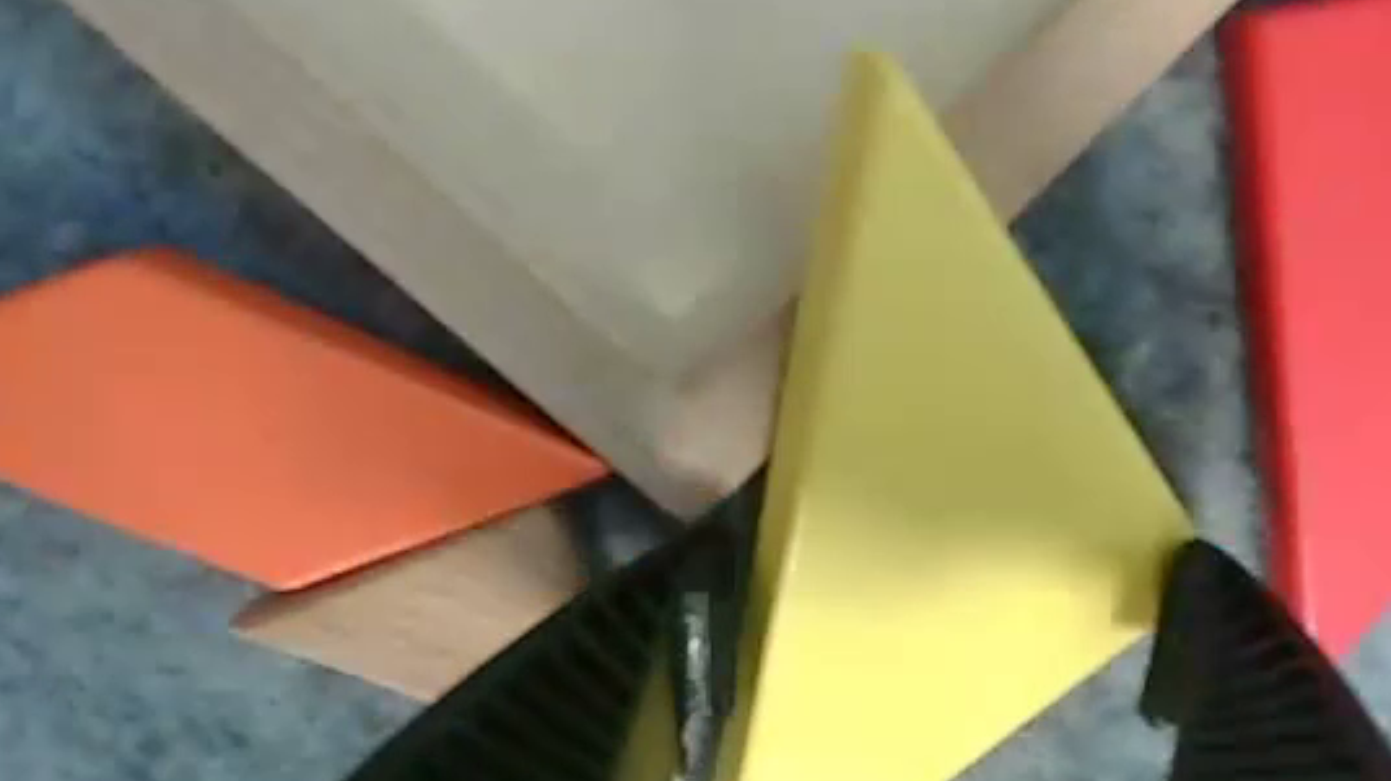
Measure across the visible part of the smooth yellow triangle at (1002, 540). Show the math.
True size: about 4.0 cm
Endpoints: (766, 498), (1162, 569)
Size in the image = sqrt((1162 - 766)^2 + (569 - 498)^2) = 402 px
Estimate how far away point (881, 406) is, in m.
0.099
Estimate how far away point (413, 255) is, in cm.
10.2
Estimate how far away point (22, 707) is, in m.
0.125
